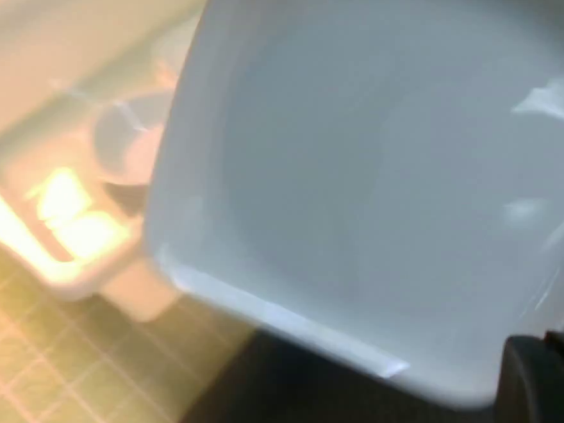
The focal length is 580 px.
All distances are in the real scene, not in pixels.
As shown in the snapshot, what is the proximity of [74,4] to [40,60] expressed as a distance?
2.99 inches

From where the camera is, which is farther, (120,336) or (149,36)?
(149,36)

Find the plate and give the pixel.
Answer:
(388,176)

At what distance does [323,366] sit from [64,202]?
0.353m

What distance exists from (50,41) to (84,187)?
0.587 feet

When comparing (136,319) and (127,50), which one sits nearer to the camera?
(136,319)

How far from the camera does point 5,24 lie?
66.3 centimetres

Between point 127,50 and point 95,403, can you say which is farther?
point 127,50

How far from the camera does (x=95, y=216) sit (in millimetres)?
648

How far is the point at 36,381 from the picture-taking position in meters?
0.547

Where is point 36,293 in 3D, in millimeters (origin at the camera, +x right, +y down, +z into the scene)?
(-245, 82, 605)

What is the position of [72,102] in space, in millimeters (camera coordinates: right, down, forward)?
(-257, -134, 750)

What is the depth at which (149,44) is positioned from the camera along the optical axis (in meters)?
0.797

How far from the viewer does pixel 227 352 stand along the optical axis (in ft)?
1.749

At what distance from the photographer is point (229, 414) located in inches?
19.33

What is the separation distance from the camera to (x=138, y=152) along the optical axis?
58.2 cm

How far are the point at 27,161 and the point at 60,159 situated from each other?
1.55 inches

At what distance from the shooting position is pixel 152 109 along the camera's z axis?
0.591m
